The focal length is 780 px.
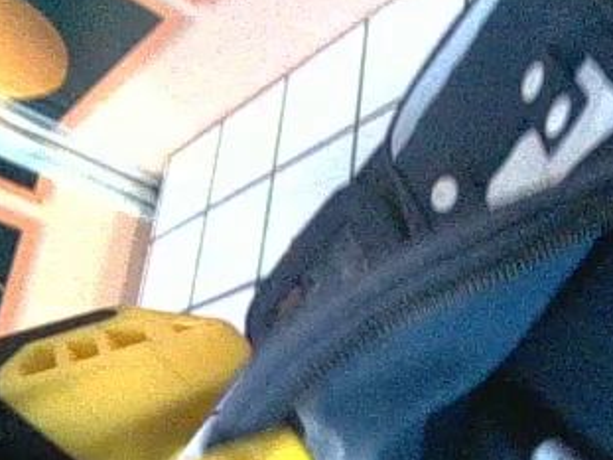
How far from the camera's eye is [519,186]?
306 mm

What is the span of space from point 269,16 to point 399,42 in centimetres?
12.0

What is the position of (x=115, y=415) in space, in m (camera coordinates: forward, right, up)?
(0.197, -0.049, -0.048)

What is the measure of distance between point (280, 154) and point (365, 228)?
26.7 cm

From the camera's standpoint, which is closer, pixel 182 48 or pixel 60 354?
pixel 60 354

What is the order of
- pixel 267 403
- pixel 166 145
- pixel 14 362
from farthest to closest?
pixel 166 145
pixel 14 362
pixel 267 403

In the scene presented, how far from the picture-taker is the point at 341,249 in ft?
1.359

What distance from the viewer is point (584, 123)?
0.280 meters

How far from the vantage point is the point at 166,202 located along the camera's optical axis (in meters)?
0.804

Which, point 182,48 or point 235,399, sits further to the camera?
point 182,48

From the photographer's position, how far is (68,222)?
0.827m

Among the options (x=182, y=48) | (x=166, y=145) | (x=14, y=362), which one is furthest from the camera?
(x=166, y=145)

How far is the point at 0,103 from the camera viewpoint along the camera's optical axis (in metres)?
0.783

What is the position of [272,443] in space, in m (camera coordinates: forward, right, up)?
(0.162, -0.007, -0.045)

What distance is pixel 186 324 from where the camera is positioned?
0.204 meters

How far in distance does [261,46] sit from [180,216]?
18.9 cm

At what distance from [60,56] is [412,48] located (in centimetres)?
33.7

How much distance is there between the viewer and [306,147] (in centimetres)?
62.7

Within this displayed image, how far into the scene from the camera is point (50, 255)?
31.56 inches

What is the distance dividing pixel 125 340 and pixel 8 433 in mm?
37

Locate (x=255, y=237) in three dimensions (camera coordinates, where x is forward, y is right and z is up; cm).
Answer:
(63.7, -4.2, -0.7)

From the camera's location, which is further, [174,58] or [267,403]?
[174,58]
